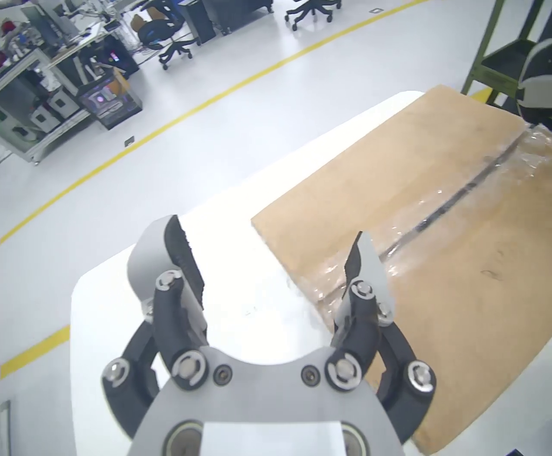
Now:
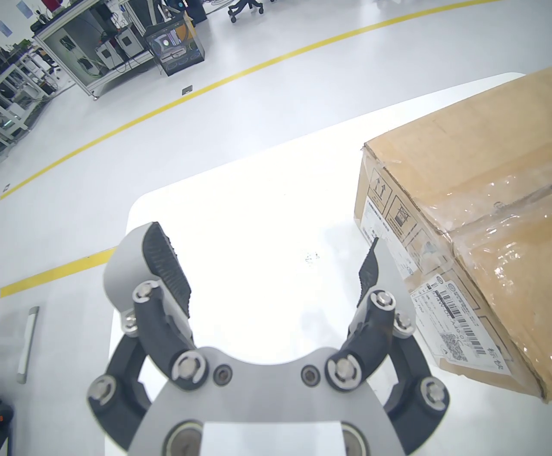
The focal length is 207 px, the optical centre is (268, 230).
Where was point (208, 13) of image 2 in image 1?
[139, 63]
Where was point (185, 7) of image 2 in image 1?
[115, 62]
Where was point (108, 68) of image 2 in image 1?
[45, 131]
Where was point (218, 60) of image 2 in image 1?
[157, 107]
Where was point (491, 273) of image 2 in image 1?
hidden
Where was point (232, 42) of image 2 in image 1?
[168, 88]
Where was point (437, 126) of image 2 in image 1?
[310, 191]
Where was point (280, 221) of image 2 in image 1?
[217, 280]
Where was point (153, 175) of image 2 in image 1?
[106, 233]
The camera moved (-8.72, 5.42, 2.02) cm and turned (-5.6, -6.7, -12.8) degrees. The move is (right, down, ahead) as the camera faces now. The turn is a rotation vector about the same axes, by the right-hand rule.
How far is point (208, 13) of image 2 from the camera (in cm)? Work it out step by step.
Same point in image 1: (139, 63)
Lens distortion: too large to triangulate
Estimated depth: about 288.2 cm
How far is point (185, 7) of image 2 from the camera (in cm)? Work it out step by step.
Same point in image 1: (115, 62)
Lens distortion: too large to triangulate
Estimated depth: about 258.7 cm
